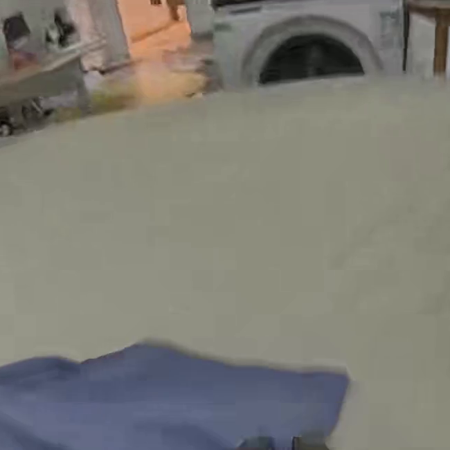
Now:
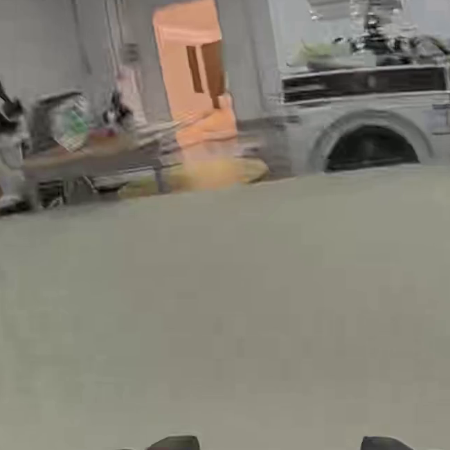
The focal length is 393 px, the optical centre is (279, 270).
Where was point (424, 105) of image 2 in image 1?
[371, 11]
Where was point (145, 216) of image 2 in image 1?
[49, 147]
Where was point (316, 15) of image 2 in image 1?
out of view
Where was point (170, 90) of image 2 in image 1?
[122, 3]
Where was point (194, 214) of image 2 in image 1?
[96, 143]
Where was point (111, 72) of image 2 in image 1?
out of view
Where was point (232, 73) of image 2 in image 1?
out of view
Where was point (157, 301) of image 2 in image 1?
[22, 256]
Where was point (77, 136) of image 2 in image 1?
out of view
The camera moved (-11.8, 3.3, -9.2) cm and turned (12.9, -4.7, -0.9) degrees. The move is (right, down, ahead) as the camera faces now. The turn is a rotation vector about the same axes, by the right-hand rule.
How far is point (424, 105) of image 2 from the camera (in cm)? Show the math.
Match in image 1: (371, 11)
Lens distortion: too large to triangulate
Estimated depth ≈ 120.5 cm
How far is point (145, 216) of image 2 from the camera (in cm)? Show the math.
Match in image 1: (49, 147)
Lens distortion: too large to triangulate
Estimated depth ≈ 96.3 cm
